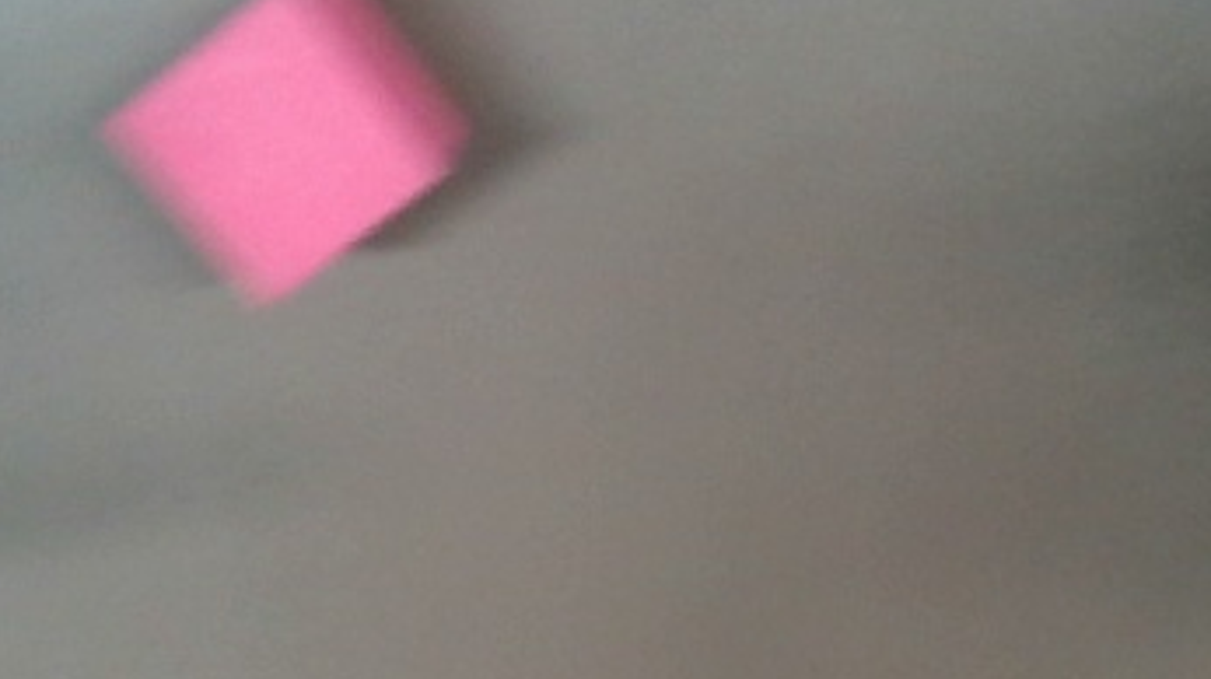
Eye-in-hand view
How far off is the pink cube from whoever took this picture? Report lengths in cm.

33.5 cm

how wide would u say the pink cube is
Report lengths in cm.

8.1 cm

